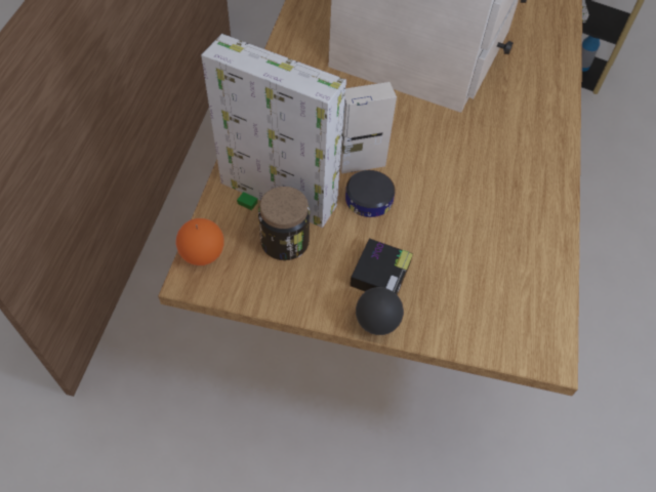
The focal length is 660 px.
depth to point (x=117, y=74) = 4.8 feet
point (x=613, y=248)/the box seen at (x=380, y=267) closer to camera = the box seen at (x=380, y=267)
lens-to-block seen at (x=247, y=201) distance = 3.7 feet
